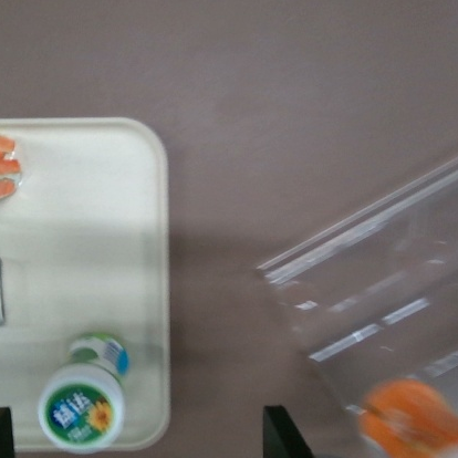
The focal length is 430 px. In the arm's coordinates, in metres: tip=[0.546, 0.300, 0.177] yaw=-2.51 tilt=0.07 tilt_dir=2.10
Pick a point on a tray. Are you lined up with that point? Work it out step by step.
Tray: at (86, 208)
Going straight down, the gripper lands at: (158, 284)
Offset right in the picture ≈ -0.054 m
Offset up in the picture ≈ 0.062 m
Picture right, in the arm's axes = (cos(yaw), sin(yaw)) = (cos(-2.51), sin(-2.51)) = (-0.807, -0.590)
Picture up, in the arm's axes = (-sin(yaw), cos(yaw)) = (0.590, -0.807)
Move = offset right * picture right + offset up * picture up = -0.054 * (-0.807, -0.590) + 0.062 * (0.590, -0.807) = (0.080, -0.018) m
Target = tip + move = (0.546, 0.300) + (0.080, -0.018) = (0.626, 0.282) m
Distance to move = sqrt(0.080^2 + (-0.018)^2) = 0.082 m
Lined up (within 0.02 m)? 0.082 >= 0.02, so no
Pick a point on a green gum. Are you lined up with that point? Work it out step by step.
Green gum: at (82, 404)
Going straight down, the gripper lands at: (158, 284)
Offset right in the picture ≈ -0.048 m
Offset up in the picture ≈ -0.058 m
Picture right, in the arm's axes = (cos(yaw), sin(yaw)) = (cos(-2.51), sin(-2.51)) = (-0.807, -0.590)
Picture up, in the arm's axes = (-sin(yaw), cos(yaw)) = (0.590, -0.807)
Move = offset right * picture right + offset up * picture up = -0.048 * (-0.807, -0.590) + (-0.058) * (0.590, -0.807) = (0.005, 0.075) m
Target = tip + move = (0.546, 0.300) + (0.005, 0.075) = (0.551, 0.375) m
Distance to move = sqrt(0.005^2 + 0.075^2) = 0.075 m
Lined up (within 0.02 m)? 0.075 >= 0.02, so no
